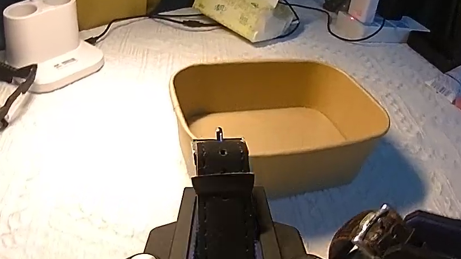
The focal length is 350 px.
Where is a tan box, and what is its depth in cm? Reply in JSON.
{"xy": [282, 126], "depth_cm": 31.2}
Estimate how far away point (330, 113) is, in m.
0.324
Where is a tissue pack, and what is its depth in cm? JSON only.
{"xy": [243, 3], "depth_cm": 44.4}
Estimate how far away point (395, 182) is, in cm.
27.3
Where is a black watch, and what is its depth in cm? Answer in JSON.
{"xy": [222, 211], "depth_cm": 9.5}
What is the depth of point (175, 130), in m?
0.299
